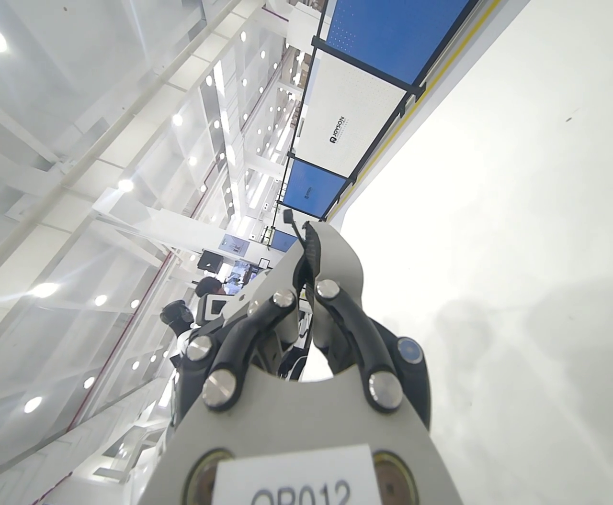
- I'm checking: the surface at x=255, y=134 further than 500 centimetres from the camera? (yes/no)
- Yes
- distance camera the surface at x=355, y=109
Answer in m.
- Approximately 2.343 metres.
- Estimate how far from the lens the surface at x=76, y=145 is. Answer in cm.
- Close to 474.1 centimetres.
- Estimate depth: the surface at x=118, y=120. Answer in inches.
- It's 195.7 inches away.
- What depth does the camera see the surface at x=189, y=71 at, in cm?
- Looks like 583.4 centimetres.
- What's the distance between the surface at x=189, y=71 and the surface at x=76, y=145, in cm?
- 336.3 centimetres or so.
